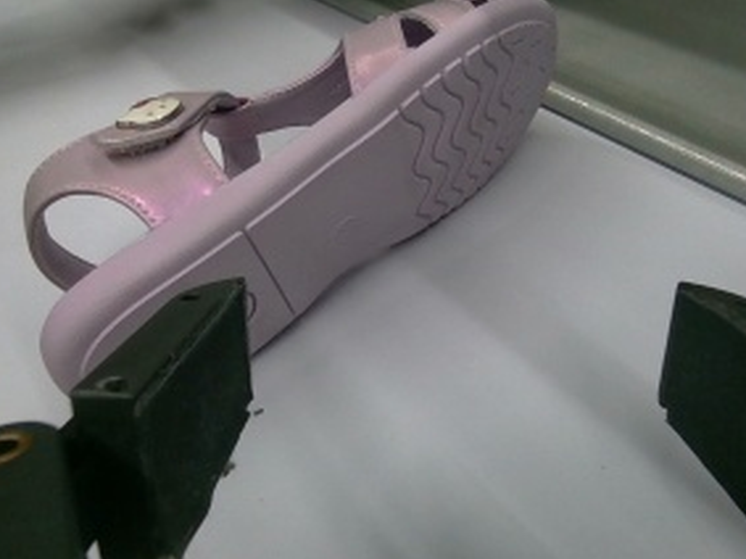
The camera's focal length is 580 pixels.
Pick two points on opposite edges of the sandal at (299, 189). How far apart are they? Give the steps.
True size ≈ 16.3 cm
Edge pixels: (51, 279), (538, 104)
Apparent size = √((538 − 51)² + (279 − 104)²) = 517 px
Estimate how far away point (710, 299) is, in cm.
8.7
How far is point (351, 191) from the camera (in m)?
0.151
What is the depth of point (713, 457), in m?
0.084
